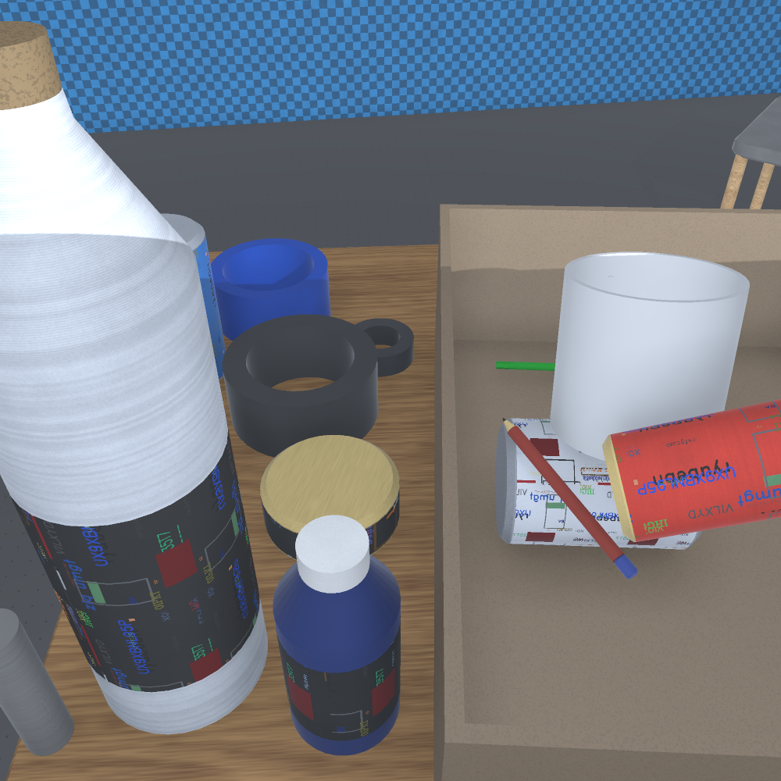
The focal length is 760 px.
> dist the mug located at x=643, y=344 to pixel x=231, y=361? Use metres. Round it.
about 0.28 m
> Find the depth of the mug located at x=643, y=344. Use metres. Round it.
about 0.37 m
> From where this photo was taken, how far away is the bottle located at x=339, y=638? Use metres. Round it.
about 0.31 m
